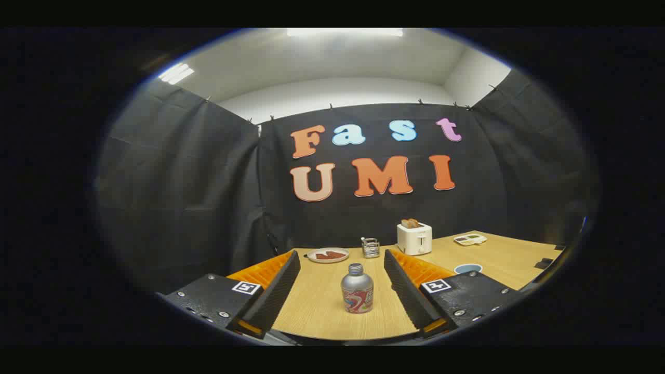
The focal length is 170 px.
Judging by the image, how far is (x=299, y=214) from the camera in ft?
3.32

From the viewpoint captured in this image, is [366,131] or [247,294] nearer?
[247,294]

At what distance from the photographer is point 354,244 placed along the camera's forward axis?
92.9 centimetres

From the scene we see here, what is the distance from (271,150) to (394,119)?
2.783ft

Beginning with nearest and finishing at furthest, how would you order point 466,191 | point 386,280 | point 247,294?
point 247,294
point 386,280
point 466,191

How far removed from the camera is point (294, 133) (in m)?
1.06

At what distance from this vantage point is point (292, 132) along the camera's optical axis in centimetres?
106.4

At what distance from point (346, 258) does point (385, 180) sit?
0.52m

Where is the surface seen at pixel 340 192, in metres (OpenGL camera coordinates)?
(0.025, 0.010, -0.968)

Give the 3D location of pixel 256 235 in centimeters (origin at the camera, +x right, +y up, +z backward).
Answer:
(-49.6, -29.3, -95.1)

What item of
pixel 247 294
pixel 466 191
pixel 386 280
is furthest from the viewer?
pixel 466 191

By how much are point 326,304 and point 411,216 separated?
71.0cm

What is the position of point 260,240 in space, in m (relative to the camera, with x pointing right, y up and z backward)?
(-0.473, -0.336, -0.957)

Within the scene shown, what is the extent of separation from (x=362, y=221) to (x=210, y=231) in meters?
0.85

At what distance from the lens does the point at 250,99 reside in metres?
1.42

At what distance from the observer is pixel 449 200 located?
0.85 metres

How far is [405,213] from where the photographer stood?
89.0cm

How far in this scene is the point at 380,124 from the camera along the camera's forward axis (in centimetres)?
96.2

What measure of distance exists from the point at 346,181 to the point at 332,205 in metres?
0.18

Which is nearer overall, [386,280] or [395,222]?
[386,280]

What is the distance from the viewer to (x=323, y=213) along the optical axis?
0.98 m

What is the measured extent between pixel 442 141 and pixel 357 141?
0.56 meters

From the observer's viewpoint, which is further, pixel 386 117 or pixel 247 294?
pixel 386 117
